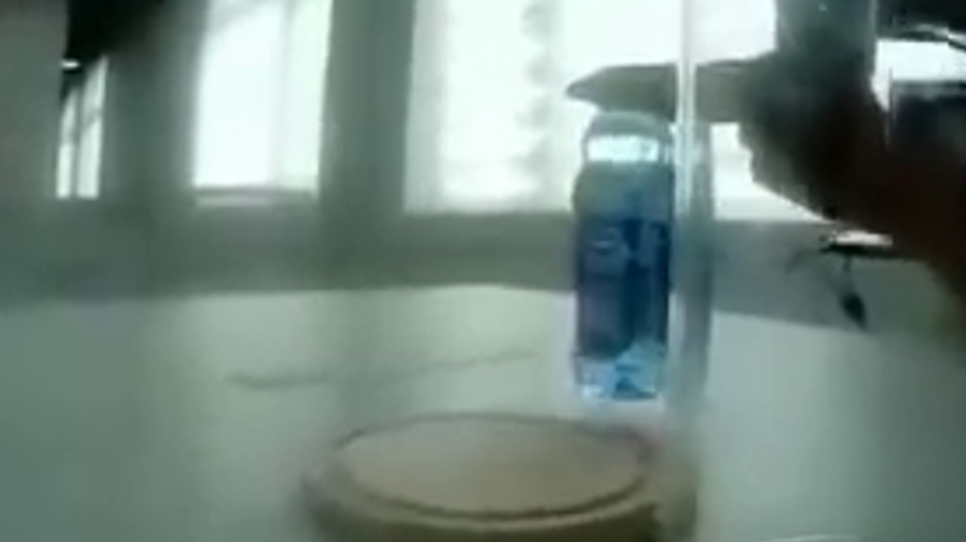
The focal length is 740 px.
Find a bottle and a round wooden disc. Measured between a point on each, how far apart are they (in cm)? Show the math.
Bottle: at (621, 190), depth ≈ 45.8 cm
Round wooden disc: at (453, 487), depth ≈ 29.7 cm
Gap across the image ≈ 17.0 cm
Depth gap = 45.8 - 29.7 = 16.1 cm
Straight-line distance = √(gap across the image² + depth gap²) = √(17.0² + 16.1²) = 23.4 cm
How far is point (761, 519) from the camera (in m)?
0.311
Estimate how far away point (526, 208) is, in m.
2.019
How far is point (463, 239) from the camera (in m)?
2.211
